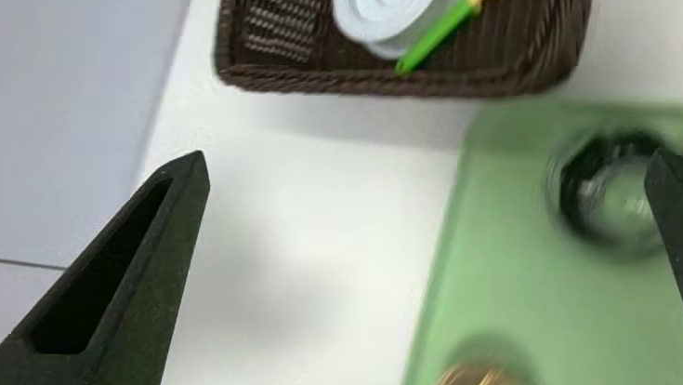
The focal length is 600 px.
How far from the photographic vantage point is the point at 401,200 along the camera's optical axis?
0.476 m

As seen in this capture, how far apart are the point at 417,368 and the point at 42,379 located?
0.387 m

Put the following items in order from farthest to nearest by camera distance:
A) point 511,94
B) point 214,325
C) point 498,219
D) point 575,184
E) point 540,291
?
point 214,325
point 498,219
point 540,291
point 575,184
point 511,94

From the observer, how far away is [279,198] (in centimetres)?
56.8

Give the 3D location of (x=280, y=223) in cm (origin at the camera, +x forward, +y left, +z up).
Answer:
(55.9, 5.6, -2.9)

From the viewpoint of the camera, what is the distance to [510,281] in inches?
15.74

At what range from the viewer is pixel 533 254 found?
0.393 m

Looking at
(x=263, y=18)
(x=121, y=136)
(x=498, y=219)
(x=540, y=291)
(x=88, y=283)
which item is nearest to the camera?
(x=88, y=283)

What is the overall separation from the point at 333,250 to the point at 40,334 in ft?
1.421

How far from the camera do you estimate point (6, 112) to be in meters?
0.613

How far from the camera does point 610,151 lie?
0.348 m

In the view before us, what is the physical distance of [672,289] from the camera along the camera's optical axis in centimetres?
33.5

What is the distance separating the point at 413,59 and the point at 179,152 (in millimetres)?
328

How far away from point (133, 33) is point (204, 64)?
8.6cm

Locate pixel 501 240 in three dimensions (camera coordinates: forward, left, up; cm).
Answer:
(41.0, -11.0, -3.3)

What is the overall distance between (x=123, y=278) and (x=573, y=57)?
358 millimetres

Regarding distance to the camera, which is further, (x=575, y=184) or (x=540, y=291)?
(x=540, y=291)

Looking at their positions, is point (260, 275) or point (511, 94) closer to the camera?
point (511, 94)

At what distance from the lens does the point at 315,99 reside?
56.6 centimetres

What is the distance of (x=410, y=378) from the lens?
43.3 centimetres

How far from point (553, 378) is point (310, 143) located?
29.5 centimetres

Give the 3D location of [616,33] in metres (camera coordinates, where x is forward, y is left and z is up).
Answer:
(0.392, -0.183, 0.106)

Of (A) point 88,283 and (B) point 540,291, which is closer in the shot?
(A) point 88,283
